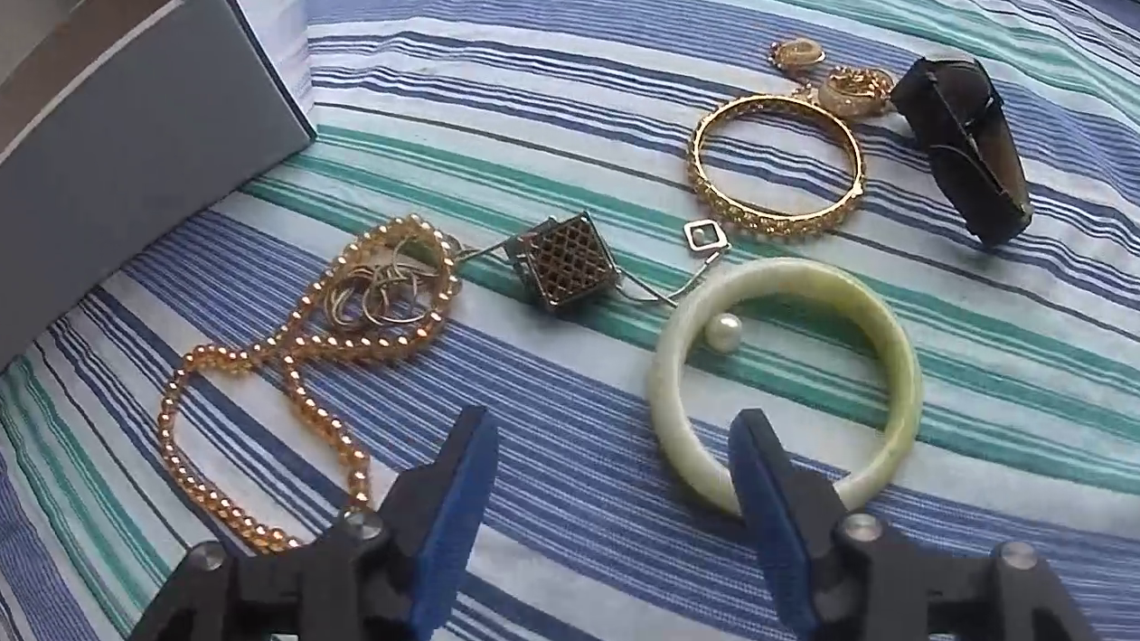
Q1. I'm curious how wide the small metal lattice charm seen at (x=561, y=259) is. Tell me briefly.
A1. I'd say 28 millimeters.

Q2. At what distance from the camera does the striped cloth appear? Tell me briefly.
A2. Close to 256 millimeters.

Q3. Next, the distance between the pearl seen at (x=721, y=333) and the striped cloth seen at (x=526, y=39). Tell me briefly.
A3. Roughly 181 millimeters in a straight line.

